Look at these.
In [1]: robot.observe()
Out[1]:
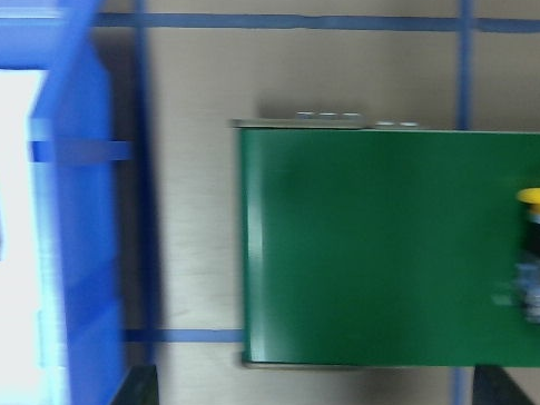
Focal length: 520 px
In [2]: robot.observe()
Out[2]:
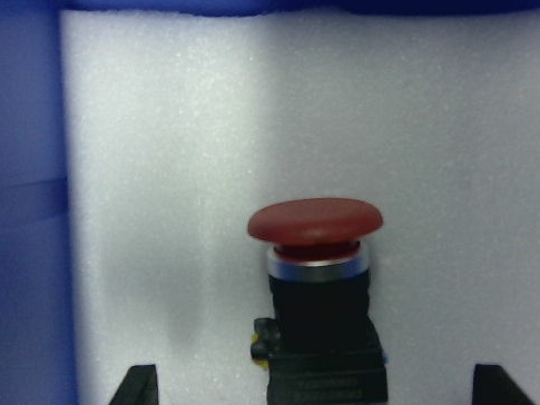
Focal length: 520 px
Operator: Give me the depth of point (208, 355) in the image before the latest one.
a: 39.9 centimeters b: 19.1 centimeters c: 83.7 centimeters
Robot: a: 39.9 centimeters
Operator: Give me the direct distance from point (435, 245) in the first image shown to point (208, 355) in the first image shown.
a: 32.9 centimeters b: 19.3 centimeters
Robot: b: 19.3 centimeters
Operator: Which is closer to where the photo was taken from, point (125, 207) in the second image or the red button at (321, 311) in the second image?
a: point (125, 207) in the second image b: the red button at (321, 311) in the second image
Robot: b: the red button at (321, 311) in the second image
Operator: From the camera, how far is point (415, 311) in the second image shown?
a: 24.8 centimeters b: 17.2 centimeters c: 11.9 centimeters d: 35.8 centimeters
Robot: b: 17.2 centimeters
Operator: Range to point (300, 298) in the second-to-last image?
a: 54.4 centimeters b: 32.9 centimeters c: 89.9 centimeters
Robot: b: 32.9 centimeters
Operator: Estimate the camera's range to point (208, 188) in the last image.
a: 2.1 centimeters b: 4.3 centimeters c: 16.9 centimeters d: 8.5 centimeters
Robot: c: 16.9 centimeters
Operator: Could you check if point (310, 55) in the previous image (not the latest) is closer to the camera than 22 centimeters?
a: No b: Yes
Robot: a: No
